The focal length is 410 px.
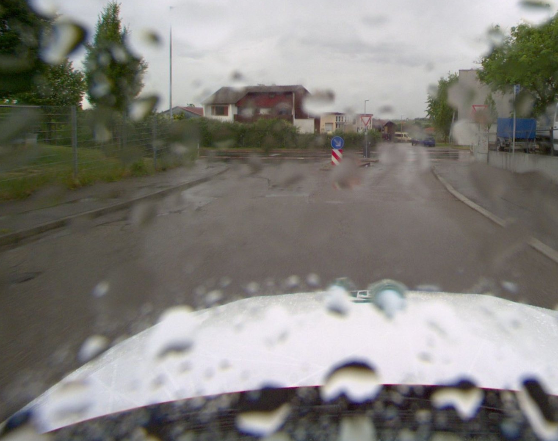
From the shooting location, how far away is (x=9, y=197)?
403 inches

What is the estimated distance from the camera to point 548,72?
57.5ft

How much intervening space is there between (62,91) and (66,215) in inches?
989

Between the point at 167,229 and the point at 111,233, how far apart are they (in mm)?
830

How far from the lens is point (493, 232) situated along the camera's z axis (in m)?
6.04

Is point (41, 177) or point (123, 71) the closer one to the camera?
point (41, 177)

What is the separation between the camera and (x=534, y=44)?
17.4m

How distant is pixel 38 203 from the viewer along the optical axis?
32.5 ft

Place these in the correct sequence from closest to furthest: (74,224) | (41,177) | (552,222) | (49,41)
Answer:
(552,222)
(74,224)
(41,177)
(49,41)

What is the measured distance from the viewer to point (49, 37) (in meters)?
12.1

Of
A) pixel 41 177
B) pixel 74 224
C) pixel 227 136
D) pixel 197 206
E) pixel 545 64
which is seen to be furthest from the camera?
pixel 227 136

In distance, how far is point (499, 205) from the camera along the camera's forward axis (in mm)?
7964

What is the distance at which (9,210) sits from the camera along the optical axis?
902 centimetres

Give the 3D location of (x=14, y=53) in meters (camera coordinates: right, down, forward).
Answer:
(-6.94, -4.51, 11.95)

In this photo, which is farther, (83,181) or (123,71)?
(123,71)

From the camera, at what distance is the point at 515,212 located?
23.5 feet

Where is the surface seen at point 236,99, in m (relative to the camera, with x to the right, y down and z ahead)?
(-5.81, -16.82, 57.92)

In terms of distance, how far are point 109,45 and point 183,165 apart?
592cm

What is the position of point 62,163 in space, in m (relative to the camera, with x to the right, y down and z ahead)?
(-7.17, -2.09, 15.71)

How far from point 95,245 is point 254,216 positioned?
273cm

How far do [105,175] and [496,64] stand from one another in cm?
1787

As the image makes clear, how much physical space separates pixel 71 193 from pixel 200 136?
41226 mm

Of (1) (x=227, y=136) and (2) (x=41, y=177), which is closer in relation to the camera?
(2) (x=41, y=177)
